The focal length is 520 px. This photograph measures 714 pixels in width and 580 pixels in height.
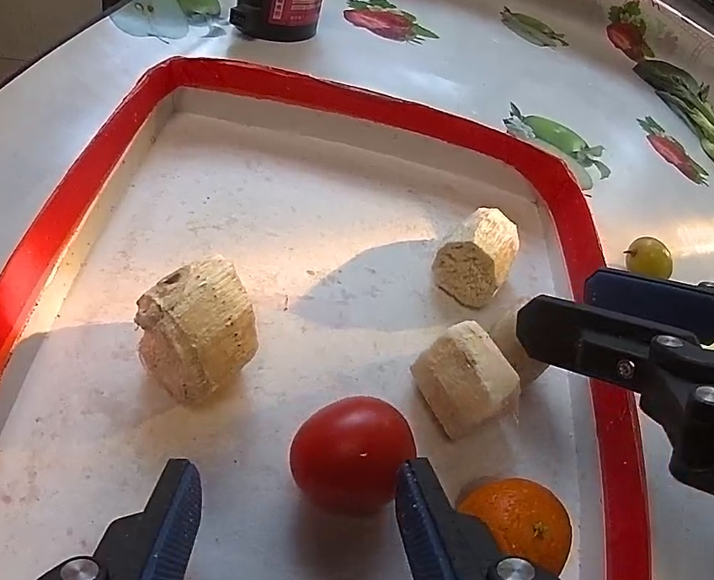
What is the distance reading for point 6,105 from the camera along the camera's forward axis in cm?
19.0

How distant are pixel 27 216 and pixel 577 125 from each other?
0.35 m

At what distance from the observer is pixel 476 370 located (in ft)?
0.49

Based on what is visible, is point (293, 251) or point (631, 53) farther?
point (631, 53)

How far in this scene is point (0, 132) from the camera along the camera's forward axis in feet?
0.60

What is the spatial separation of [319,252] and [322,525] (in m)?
0.10

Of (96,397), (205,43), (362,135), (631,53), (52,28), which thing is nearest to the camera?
(96,397)

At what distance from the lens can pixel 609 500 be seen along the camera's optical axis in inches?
5.95

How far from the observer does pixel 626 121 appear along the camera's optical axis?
1.282ft

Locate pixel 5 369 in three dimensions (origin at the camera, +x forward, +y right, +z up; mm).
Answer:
(136, -111, -24)

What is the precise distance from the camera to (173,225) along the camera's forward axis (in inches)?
7.53

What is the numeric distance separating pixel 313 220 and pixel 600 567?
0.559 ft

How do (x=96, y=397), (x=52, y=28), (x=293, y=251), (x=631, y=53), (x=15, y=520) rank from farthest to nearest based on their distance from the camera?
(x=52, y=28), (x=631, y=53), (x=293, y=251), (x=96, y=397), (x=15, y=520)

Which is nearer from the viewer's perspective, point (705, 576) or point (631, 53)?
point (705, 576)

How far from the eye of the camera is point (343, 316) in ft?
0.60

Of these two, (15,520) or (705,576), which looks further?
(705,576)

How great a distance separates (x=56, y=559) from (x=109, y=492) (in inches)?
1.00

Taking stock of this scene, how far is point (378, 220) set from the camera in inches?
8.65

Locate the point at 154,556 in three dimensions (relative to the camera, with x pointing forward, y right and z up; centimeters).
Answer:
(7.6, -3.4, -4.6)

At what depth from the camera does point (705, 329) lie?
148 mm

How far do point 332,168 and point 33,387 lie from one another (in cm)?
15.8

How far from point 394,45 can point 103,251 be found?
269 millimetres

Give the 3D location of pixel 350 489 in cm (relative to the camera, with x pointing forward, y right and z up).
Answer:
(12.3, -0.1, -5.0)
